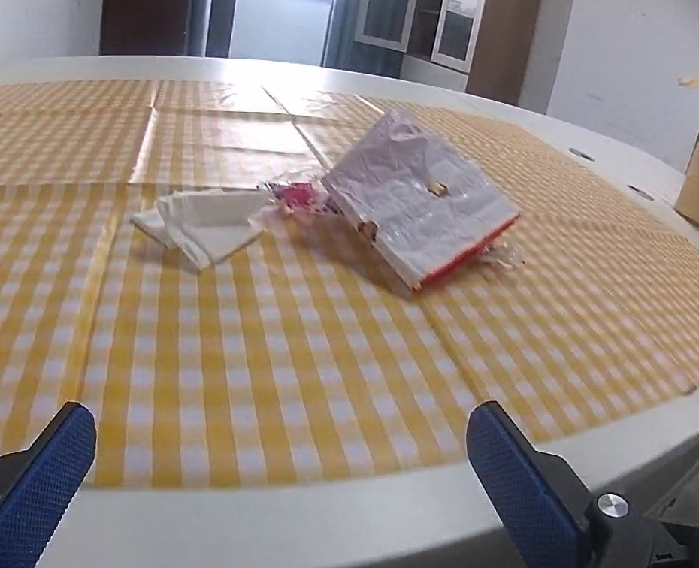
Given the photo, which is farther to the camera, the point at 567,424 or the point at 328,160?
the point at 328,160

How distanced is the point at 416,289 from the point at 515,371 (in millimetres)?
84

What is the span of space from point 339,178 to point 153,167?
18.5 cm

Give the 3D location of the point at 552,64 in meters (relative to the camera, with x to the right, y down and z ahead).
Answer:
(1.212, -1.237, 2.275)

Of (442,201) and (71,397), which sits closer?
(71,397)

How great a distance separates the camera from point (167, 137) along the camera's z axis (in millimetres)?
454

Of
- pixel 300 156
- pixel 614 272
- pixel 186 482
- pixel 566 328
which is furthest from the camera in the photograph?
pixel 300 156

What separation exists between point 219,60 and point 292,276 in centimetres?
95.0

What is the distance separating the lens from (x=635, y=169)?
1075 millimetres

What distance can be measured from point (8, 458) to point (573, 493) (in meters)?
0.113

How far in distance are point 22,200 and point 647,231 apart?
0.740 meters

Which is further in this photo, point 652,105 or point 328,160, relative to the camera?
point 652,105

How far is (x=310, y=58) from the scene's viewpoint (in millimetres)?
3470

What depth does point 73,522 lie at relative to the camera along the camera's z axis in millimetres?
121

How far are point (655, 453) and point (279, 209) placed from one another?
1.029 feet

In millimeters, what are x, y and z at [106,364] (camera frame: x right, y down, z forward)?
(-108, 37, 184)

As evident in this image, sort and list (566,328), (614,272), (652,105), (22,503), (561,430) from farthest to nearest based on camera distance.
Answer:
(652,105) > (614,272) > (566,328) > (561,430) > (22,503)

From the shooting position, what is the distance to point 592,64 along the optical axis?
2251 millimetres

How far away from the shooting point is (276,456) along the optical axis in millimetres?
170

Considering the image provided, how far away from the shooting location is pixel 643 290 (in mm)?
392

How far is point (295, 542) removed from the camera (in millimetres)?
141

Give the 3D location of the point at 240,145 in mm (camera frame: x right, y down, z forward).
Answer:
(-114, -149, 469)

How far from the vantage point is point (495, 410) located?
0.348 ft
